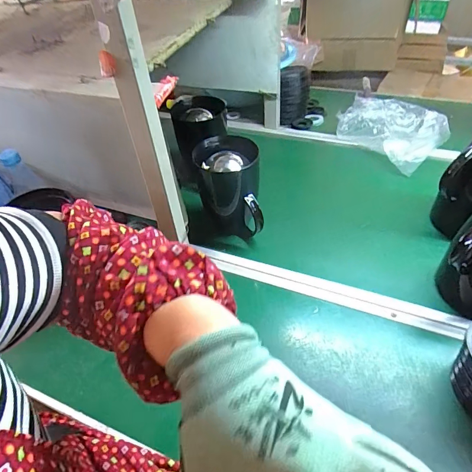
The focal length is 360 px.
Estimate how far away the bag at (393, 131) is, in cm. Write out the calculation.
Endpoints: (355, 96), (441, 145)
Physical span ≈ 26.9 cm
Apparent span = sqrt((441 - 355)^2 + (145 - 96)^2) = 99 px
Depth = focal length * physical span / apparent span = 360 * 26.9 / 99 = 97.8 cm
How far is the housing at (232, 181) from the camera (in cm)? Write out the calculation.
Endpoints: (231, 134), (238, 237)
Physical span ≈ 21.1 cm
Apparent span = sqrt((238 - 231)^2 + (237 - 134)^2) = 103 px
Depth = focal length * physical span / apparent span = 360 * 21.1 / 103 = 73.7 cm
